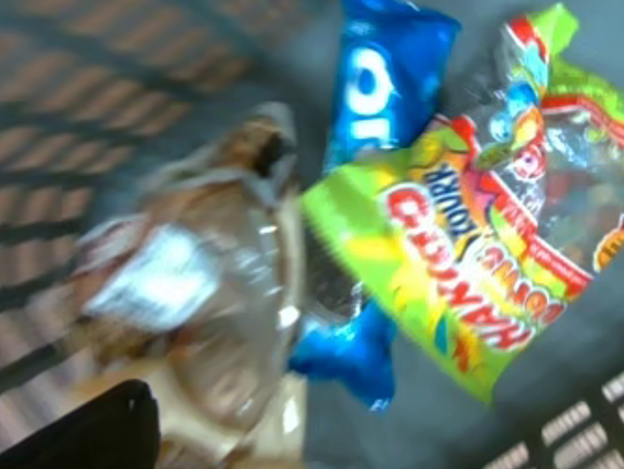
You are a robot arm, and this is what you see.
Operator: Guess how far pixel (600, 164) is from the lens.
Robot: 26.3 centimetres
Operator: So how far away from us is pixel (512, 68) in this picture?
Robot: 26.8 centimetres
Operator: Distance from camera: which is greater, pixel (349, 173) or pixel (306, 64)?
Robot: pixel (306, 64)
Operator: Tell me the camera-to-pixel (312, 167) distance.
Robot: 32.3 centimetres
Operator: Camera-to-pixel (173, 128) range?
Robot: 32.0 centimetres
